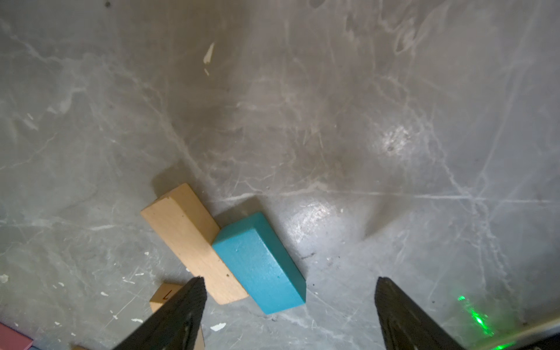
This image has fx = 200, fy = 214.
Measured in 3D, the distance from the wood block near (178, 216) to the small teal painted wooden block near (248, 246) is 1.6 inches.
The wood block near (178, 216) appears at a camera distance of 4.2 inches.
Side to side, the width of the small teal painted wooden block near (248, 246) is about 1.3 inches.
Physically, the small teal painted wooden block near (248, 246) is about 2.5 inches in length.
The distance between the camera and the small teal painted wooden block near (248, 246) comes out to 4.3 inches.
